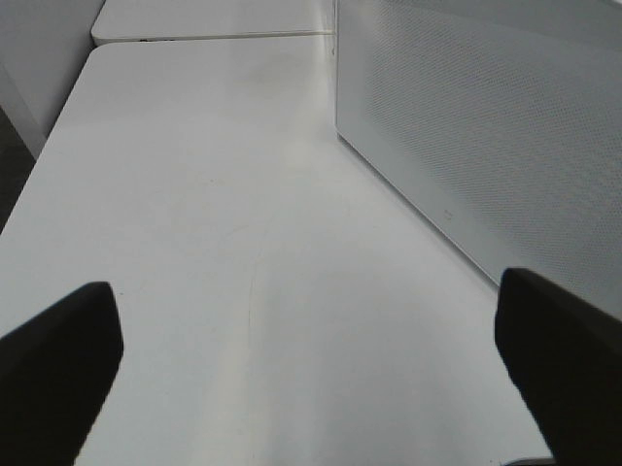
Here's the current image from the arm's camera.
The distance from the camera to the bare counter at column 194, row 193 is 501 mm.
The distance from the camera to the point at column 330, row 19 is 722 mm.
The distance from the camera to the point at column 620, row 100 is 250 mm.
The distance from the camera to the point at column 351, row 370 is 370 mm.
